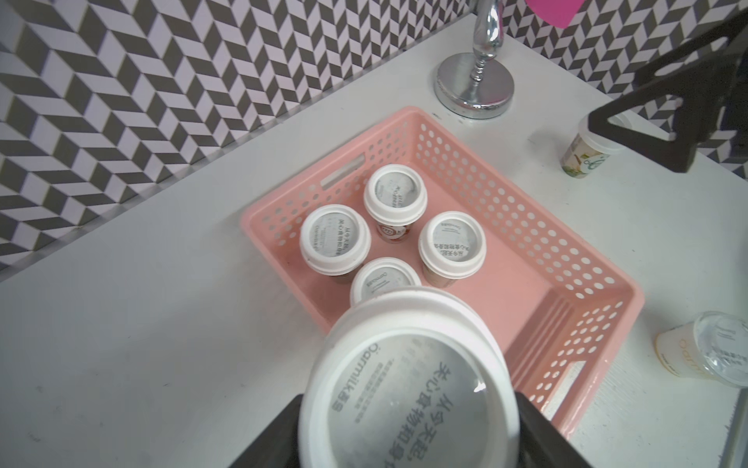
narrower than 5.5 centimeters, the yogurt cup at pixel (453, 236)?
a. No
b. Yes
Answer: a.
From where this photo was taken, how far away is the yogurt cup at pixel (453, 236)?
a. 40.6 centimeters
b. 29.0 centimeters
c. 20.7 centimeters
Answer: b.
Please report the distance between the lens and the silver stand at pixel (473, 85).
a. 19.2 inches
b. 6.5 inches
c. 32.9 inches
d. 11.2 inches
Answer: a.
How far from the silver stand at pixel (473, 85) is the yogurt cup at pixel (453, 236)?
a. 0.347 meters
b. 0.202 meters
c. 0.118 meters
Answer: a.
